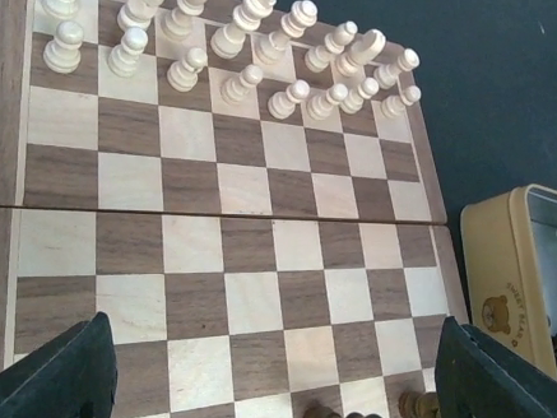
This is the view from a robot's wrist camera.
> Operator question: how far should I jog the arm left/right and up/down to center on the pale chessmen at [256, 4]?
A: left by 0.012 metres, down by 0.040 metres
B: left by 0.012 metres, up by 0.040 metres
B
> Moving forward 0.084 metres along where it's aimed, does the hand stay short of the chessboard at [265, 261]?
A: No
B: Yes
B
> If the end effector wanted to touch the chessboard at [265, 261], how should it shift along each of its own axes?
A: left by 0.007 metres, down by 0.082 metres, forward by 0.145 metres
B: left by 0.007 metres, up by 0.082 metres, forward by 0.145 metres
A
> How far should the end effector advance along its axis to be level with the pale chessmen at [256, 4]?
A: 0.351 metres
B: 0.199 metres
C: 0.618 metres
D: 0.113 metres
B
